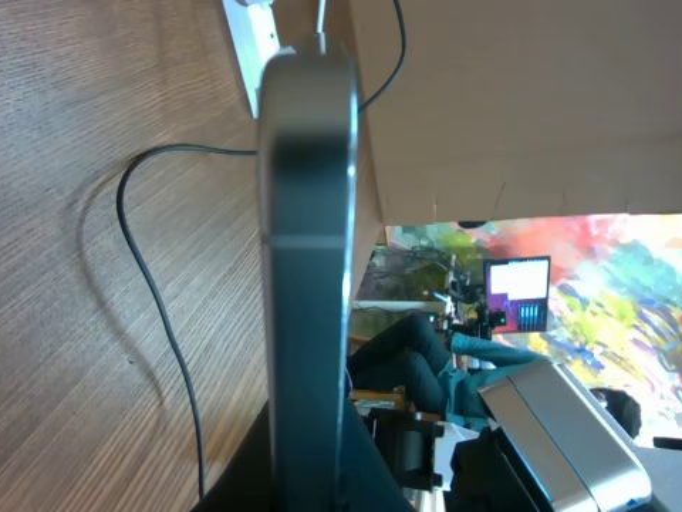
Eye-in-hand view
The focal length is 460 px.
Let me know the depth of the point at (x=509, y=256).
Maybe 2.49 m.
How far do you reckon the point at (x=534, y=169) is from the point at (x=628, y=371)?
Roughly 2.36 m in a straight line.
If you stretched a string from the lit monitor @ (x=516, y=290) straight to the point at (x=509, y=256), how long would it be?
I get 0.19 m.
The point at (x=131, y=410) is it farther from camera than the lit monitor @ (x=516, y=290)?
No
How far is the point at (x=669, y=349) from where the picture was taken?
2.57 m from the camera.
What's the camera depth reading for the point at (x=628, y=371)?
It's roughly 2.66 m from the lens.
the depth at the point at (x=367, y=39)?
The point at (x=367, y=39) sits about 0.78 m away.
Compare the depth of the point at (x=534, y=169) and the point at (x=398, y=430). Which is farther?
The point at (x=534, y=169) is further away.
